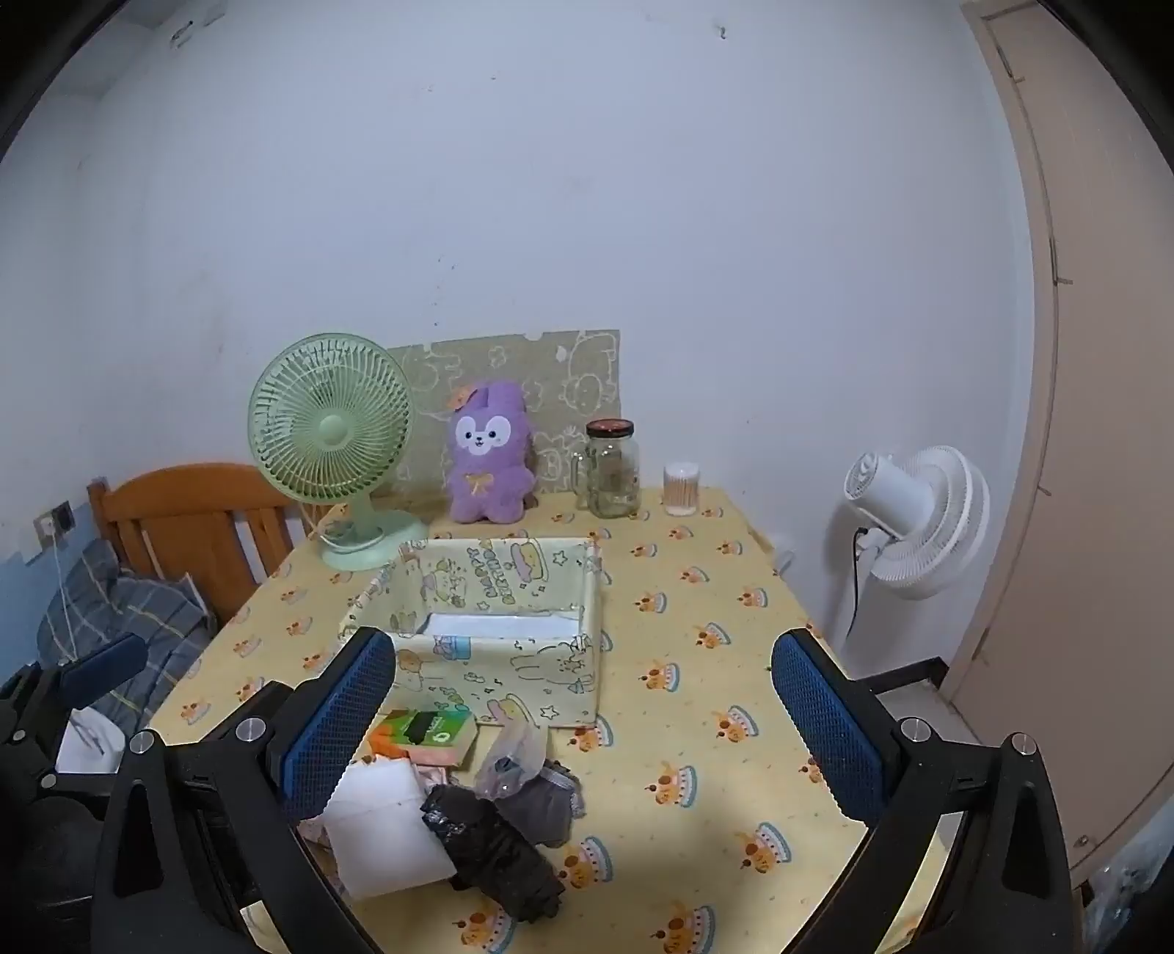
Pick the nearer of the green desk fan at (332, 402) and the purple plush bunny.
green desk fan

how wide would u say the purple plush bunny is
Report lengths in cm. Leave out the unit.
12

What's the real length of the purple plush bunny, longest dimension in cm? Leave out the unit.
23

